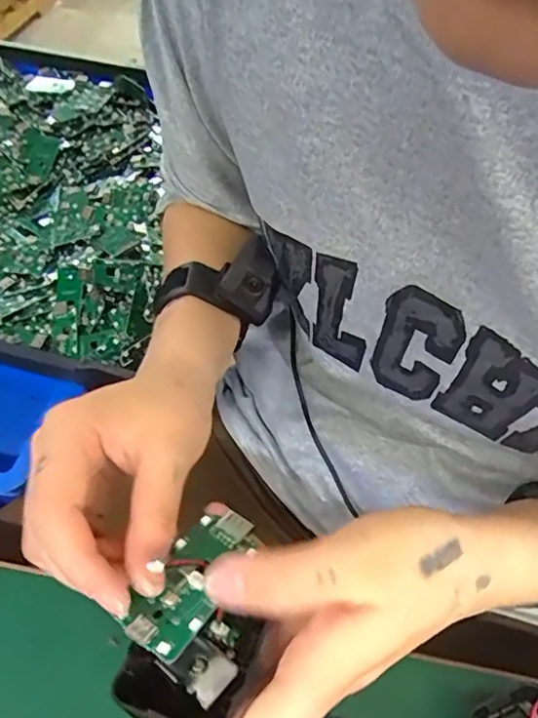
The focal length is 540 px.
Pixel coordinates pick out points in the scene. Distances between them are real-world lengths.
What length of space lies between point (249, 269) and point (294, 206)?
56 mm

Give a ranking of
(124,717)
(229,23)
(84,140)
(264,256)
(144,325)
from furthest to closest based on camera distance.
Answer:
(84,140) > (144,325) > (264,256) > (124,717) > (229,23)

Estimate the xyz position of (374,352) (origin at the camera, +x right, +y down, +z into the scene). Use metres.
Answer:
(0.059, -0.004, 0.301)

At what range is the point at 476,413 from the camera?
11.49 inches

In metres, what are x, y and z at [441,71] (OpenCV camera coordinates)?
(0.059, -0.098, 0.185)

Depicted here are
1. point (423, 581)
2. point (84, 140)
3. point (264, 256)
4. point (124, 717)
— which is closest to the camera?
point (423, 581)

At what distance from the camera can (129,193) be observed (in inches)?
21.92

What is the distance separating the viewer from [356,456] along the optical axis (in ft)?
1.246

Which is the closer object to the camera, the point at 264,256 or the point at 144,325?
the point at 264,256

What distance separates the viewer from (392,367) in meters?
0.302

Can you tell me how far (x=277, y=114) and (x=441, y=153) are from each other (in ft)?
0.258

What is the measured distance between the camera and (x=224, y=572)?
19.5 centimetres

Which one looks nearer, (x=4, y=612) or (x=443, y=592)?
(x=443, y=592)

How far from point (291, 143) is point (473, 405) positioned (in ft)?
0.533

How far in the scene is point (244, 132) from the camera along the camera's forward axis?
10.60 inches

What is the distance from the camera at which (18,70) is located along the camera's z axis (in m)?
0.724

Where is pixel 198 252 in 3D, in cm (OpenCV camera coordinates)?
(-5.4, -8.2, 41.5)

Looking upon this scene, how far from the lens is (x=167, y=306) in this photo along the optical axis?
0.337 meters

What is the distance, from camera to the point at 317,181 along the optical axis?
0.249 meters

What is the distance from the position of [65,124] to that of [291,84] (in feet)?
1.719

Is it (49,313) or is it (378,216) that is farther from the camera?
(49,313)

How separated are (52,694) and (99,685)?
0.073ft

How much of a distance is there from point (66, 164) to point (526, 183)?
1.902 ft
